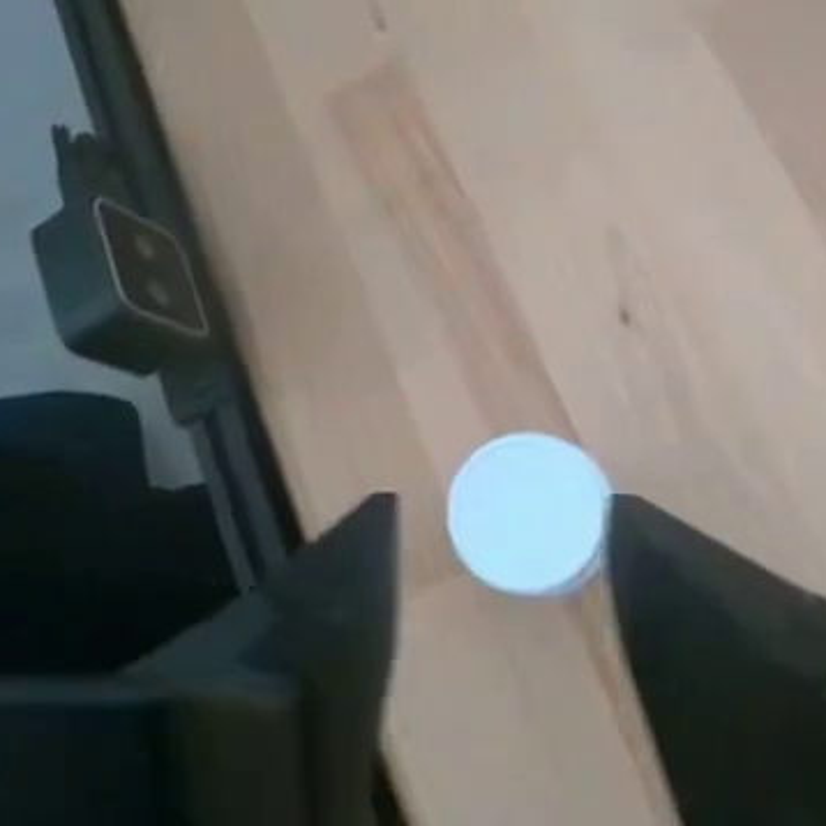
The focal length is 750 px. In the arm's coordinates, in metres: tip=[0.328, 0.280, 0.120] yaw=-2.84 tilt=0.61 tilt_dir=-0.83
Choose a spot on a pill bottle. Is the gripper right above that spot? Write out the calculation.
Pill bottle: pixel (529, 513)
Spot straight below the gripper: (553, 541)
Gap right in the image ≈ -0.005 m
Gap up in the image ≈ 0.006 m
Image right, in the arm's axes = (cos(yaw), sin(yaw)) = (cos(-2.84), sin(-2.84)) = (-0.955, -0.297)
Image up, in the arm's axes = (-sin(yaw), cos(yaw)) = (0.297, -0.955)
Move = gap right × image right + gap up × image up = -0.005 × (-0.955, -0.297) + 0.006 × (0.297, -0.955) = (0.007, -0.004) m
Goal = tip + move = (0.328, 0.280) + (0.007, -0.004) = (0.335, 0.276) m
Distance to move = √(0.007² + (-0.004)²) = 0.008 m
Lined up (within 0.02 m)? 0.008 < 0.02, so yes
